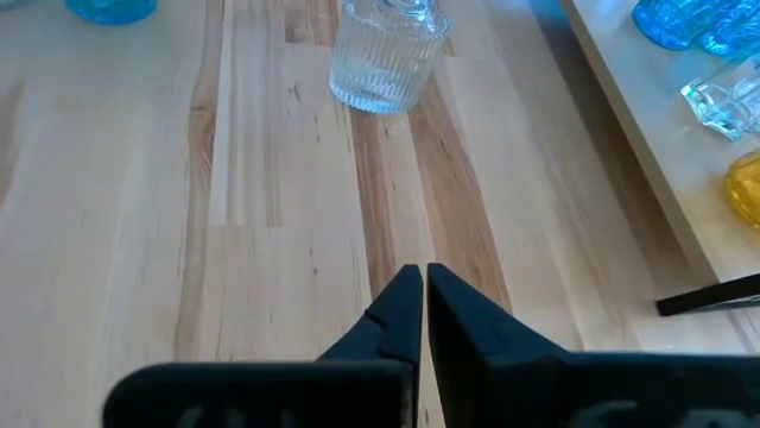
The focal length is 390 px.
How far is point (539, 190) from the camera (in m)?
0.289
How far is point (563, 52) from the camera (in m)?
0.384
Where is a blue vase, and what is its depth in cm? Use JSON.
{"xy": [671, 21], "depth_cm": 33.7}
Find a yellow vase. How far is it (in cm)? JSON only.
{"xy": [742, 177], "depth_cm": 26.5}
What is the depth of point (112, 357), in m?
0.172
